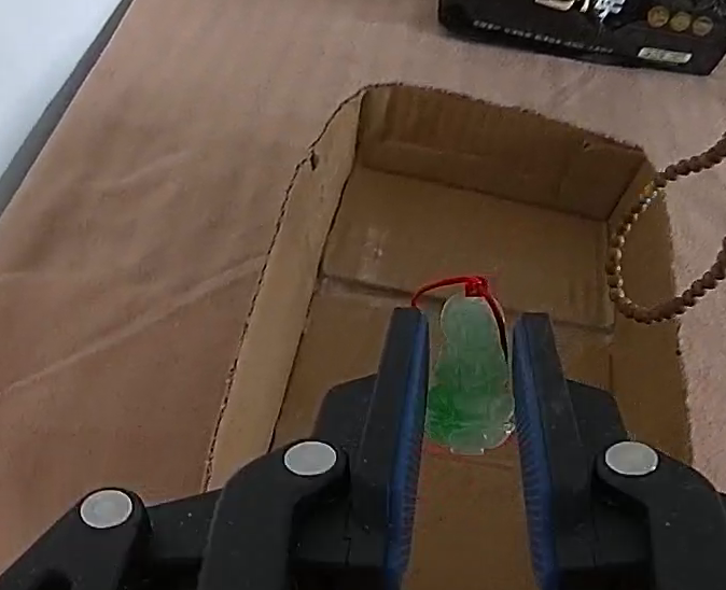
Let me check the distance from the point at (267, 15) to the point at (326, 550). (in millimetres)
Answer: 446 mm.
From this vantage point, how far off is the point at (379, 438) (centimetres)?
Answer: 8.7 cm.
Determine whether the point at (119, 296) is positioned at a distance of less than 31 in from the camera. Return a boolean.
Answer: True
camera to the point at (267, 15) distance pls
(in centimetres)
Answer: 45.0 cm.
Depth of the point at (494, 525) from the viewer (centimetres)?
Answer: 27.6 cm.
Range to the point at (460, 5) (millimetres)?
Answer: 435 mm.
